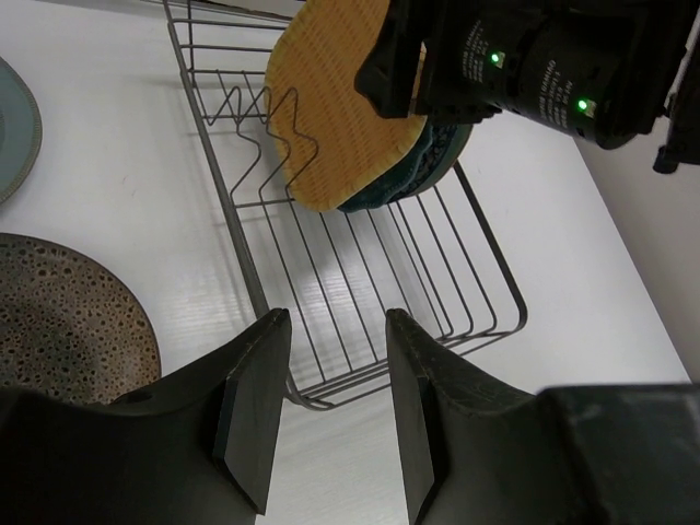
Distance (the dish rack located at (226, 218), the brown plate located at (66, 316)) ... 16.4 cm
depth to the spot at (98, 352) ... 34.1 cm
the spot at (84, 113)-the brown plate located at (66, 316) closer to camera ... the brown plate located at (66, 316)
